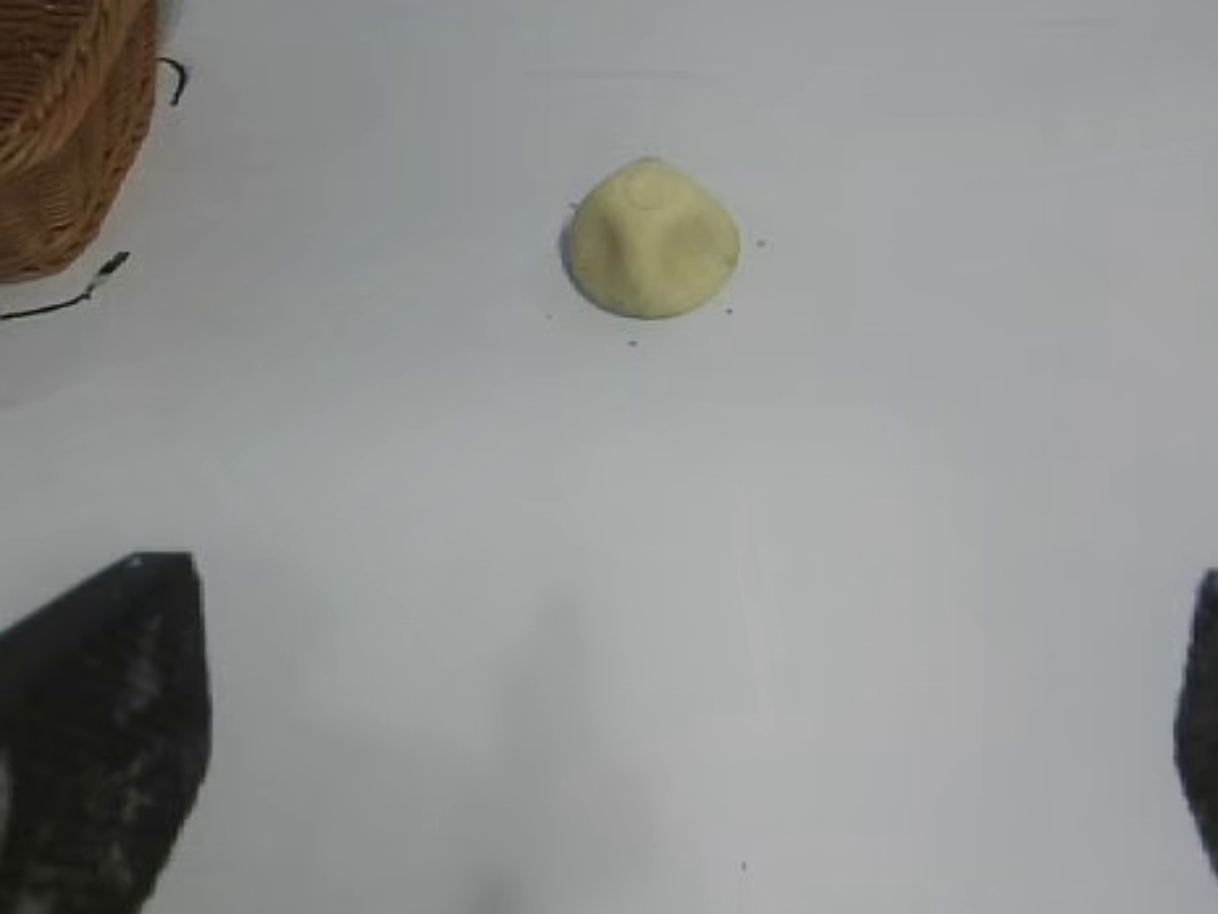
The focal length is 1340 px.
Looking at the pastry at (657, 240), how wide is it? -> 5.8 cm
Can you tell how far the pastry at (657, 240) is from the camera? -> 46.5 cm
